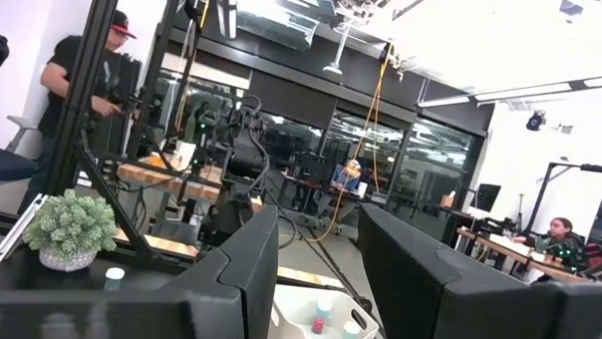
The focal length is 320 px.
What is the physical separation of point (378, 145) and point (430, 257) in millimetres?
5072

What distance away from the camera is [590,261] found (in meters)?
2.952

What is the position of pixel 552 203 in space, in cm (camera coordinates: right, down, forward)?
(291.5, 39.8, 376.4)

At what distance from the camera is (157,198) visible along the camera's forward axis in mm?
2654

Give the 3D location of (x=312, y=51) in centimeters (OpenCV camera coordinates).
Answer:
(16.8, -175.0, 476.8)

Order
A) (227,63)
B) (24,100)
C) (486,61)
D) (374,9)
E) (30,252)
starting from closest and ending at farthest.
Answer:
(30,252)
(24,100)
(374,9)
(486,61)
(227,63)

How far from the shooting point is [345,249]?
4.627 metres

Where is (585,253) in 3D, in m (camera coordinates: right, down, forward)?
(2.630, 0.778, 3.016)

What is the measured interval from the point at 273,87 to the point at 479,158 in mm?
3430

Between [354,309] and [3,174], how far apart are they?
2596 mm

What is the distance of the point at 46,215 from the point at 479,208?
4769mm

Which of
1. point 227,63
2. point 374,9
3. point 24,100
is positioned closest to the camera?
point 24,100

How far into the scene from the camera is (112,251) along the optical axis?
721 mm

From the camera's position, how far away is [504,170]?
4.614m

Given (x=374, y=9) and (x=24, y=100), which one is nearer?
(x=24, y=100)

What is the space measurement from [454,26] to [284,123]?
2.473 m

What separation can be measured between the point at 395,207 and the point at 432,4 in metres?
2.912

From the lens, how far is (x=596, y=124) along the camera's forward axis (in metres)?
3.681

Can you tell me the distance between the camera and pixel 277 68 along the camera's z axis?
15.585 feet

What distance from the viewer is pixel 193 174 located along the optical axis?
1.948 m

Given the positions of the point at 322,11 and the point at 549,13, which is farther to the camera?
the point at 322,11

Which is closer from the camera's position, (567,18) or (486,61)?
(567,18)

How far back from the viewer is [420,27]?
148.53 inches
